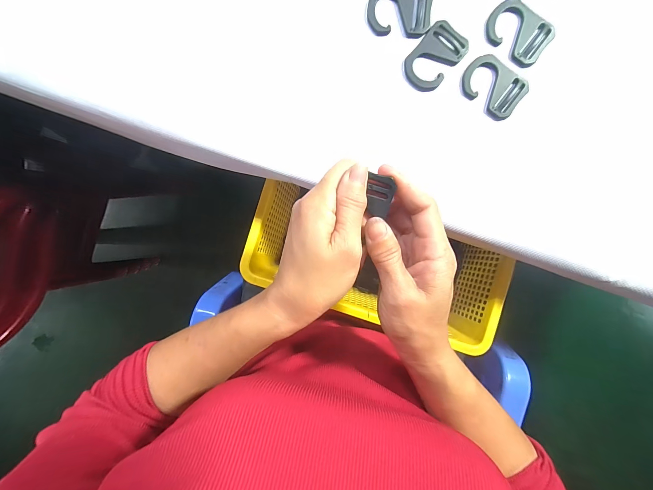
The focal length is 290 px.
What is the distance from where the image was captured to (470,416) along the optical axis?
0.705 feet

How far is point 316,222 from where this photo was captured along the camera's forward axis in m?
0.177

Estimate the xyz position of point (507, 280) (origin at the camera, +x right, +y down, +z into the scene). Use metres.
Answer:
(0.206, 0.040, 0.327)

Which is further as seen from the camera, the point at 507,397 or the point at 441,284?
the point at 507,397

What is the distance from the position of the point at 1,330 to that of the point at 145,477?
0.578 metres

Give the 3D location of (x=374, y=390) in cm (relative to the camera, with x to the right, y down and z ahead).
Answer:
(3.8, 11.6, 22.9)

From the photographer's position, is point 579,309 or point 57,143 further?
point 579,309

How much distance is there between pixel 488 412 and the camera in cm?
22.4

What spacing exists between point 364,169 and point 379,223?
0.036 meters

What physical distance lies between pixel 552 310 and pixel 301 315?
151.9 centimetres

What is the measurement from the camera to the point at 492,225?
1.943 meters

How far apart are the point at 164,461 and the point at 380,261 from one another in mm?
164

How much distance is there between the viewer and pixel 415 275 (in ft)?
0.637

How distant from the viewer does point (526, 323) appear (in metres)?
1.397

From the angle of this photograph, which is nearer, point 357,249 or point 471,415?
point 357,249

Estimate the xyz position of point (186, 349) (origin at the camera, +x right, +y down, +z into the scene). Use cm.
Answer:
(-10.8, 8.0, 22.0)

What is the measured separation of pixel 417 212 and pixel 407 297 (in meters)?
0.058

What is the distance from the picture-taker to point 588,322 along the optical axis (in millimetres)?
1168

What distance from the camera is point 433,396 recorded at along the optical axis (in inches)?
8.55

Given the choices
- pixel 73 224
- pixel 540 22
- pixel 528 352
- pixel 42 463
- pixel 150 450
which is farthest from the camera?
pixel 528 352

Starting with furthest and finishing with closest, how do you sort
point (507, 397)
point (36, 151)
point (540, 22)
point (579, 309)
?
point (579, 309), point (36, 151), point (507, 397), point (540, 22)

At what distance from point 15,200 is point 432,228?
2.098 ft

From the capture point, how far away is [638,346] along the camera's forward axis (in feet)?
3.484
